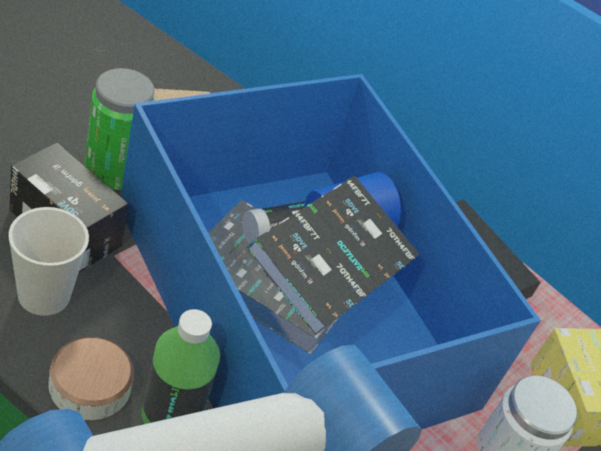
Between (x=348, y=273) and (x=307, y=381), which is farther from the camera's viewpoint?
(x=348, y=273)

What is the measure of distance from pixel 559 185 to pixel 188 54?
0.62 m

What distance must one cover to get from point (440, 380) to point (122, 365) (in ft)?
1.08

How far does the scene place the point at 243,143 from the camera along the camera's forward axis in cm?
124.8

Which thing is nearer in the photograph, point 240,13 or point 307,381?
point 307,381

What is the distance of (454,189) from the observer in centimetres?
173.9

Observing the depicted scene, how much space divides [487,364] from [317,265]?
208 millimetres

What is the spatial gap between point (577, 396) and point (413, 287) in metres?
0.23

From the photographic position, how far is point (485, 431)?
1100 millimetres

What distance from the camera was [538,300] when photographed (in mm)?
1304

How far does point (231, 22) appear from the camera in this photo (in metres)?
1.87

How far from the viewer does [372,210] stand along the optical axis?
1.15 meters

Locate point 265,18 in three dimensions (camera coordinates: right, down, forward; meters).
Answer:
(-0.063, -0.372, 1.811)

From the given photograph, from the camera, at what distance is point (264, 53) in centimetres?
185.4

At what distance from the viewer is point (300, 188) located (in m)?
1.34

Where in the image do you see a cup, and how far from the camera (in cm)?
[46, 245], 111.3 cm

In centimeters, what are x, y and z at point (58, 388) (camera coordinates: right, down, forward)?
(-24.4, 16.4, 101.3)

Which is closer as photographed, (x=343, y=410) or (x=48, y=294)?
(x=343, y=410)
